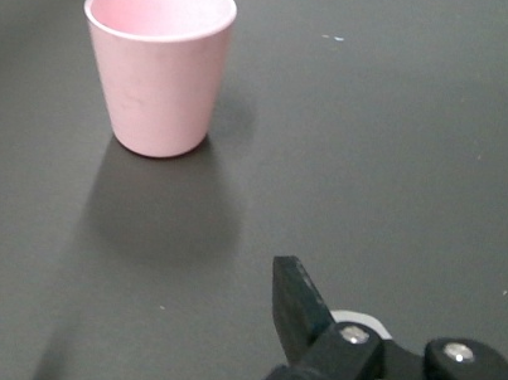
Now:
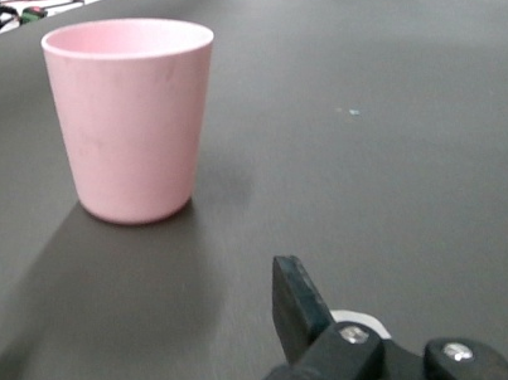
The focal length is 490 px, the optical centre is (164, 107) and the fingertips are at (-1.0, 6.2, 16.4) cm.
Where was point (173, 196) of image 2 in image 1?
[196, 136]
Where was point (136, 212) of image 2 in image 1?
[167, 149]
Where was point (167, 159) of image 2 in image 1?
[194, 111]
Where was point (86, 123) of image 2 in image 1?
[129, 86]
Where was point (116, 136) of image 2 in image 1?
[156, 97]
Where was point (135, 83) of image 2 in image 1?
[175, 59]
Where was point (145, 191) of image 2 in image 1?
[175, 134]
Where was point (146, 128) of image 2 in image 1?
[181, 92]
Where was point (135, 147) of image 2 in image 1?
[170, 105]
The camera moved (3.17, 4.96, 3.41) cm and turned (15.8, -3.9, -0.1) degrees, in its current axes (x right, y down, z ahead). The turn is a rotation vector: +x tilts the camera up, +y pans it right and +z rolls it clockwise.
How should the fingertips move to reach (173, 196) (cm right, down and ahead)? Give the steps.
Same point in image 1: (196, 136)
Lens distortion: small
Without the rotation = (196, 136) rotated by (-15.8, 3.9, 0.1) degrees = (233, 278)
Shift in y = 278 - 196 = 82 px
Pixels from centre = 278 - 107 = 171 px
Depth = (focal length * move down - pixels from centre * move ahead) / shift = (490 * 4.96 - 171 * 3.41) / 82 = (2430.4 - 583.11) / 82 = 1847.29 / 82 = 22.5 cm
Right of the camera = (x - centre x) * depth / focal length = (173 - 164) * 22.5 / 490 = 0.4 cm
Down from the camera = (y - centre y) * depth / focal length = (196 - 107) * 22.5 / 490 = 4.1 cm
Offset = (right, down, depth) - fingertips = (0.4, 4.1, 22.5) - (-1.0, 6.2, 16.4) = (1.4, -2.1, 6.1) cm
Between the fingers? no
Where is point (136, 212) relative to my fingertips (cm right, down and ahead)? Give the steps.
Same point in image 1: (167, 149)
Lens distortion: small
Without the rotation = (167, 149) rotated by (-15.8, 3.9, 0.1) degrees = (202, 293)
Shift in y = 293 - 212 = 81 px
Pixels from centre = 293 - 107 = 186 px
Depth = (focal length * move down - pixels from centre * move ahead) / shift = (490 * 4.96 - 186 * 3.41) / 81 = (2430.4 - 634.26) / 81 = 1796.14 / 81 = 22.2 cm
Right of the camera = (x - centre x) * depth / focal length = (136 - 164) * 22.2 / 490 = -1.3 cm
Down from the camera = (y - centre y) * depth / focal length = (212 - 107) * 22.2 / 490 = 4.8 cm
Offset = (right, down, depth) - fingertips = (-1.3, 4.8, 22.2) - (-1.0, 6.2, 16.4) = (-0.3, -1.4, 5.8) cm
Between the fingers? no
